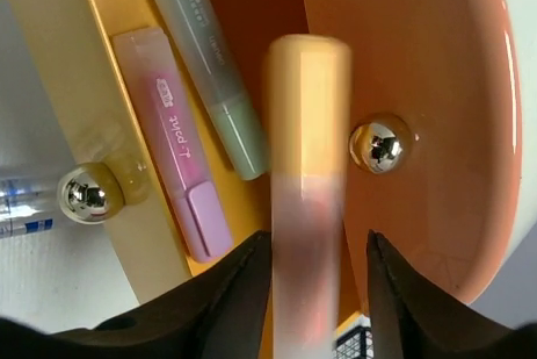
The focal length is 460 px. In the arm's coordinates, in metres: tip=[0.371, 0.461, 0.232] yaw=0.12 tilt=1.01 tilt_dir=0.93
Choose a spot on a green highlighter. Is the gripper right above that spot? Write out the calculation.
Green highlighter: at (203, 55)
Where the gripper would land: (317, 239)
Error right in the picture ≈ 0.019 m (measured in the arm's xy plane; from this camera angle, the point appears left of the landing spot)
Error up in the picture ≈ 0.062 m
Picture right, in the arm's axes = (cos(yaw), sin(yaw)) = (cos(0.12), sin(0.12)) = (0.993, 0.120)
Picture up, in the arm's axes = (-sin(yaw), cos(yaw)) = (-0.120, 0.993)
Move = error right × picture right + error up × picture up = 0.019 × (0.993, 0.120) + 0.062 × (-0.120, 0.993) = (0.011, 0.064) m
Target = tip + move = (0.371, 0.461) + (0.011, 0.064) = (0.382, 0.525) m
Length of the move = √(0.011² + 0.064²) = 0.065 m
Lined up (within 0.02 m)? 0.065 ≥ 0.02, so no
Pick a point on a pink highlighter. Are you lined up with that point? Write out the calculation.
Pink highlighter: at (174, 148)
Where the gripper would land: (317, 239)
Error right in the picture ≈ 0.002 m
Error up in the picture ≈ 0.021 m
Picture right, in the arm's axes = (cos(yaw), sin(yaw)) = (cos(0.12), sin(0.12)) = (0.993, 0.120)
Picture up, in the arm's axes = (-sin(yaw), cos(yaw)) = (-0.120, 0.993)
Move = error right × picture right + error up × picture up = 0.002 × (0.993, 0.120) + 0.021 × (-0.120, 0.993) = (-0.001, 0.021) m
Target = tip + move = (0.371, 0.461) + (-0.001, 0.021) = (0.370, 0.482) m
Length of the move = √((-0.001)² + 0.021²) = 0.021 m
Lined up (within 0.02 m)? 0.021 ≥ 0.02, so no
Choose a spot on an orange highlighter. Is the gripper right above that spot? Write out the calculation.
Orange highlighter: at (307, 136)
Where the gripper would land: (317, 239)
Error right in the picture ≈ -0.007 m
Error up in the picture ≈ 0.035 m
Picture right, in the arm's axes = (cos(yaw), sin(yaw)) = (cos(0.12), sin(0.12)) = (0.993, 0.120)
Picture up, in the arm's axes = (-sin(yaw), cos(yaw)) = (-0.120, 0.993)
Move = error right × picture right + error up × picture up = -0.007 × (0.993, 0.120) + 0.035 × (-0.120, 0.993) = (-0.011, 0.034) m
Target = tip + move = (0.371, 0.461) + (-0.011, 0.034) = (0.360, 0.495) m
Length of the move = √((-0.011)² + 0.034²) = 0.036 m
Lined up (within 0.02 m)? 0.036 ≥ 0.02, so no
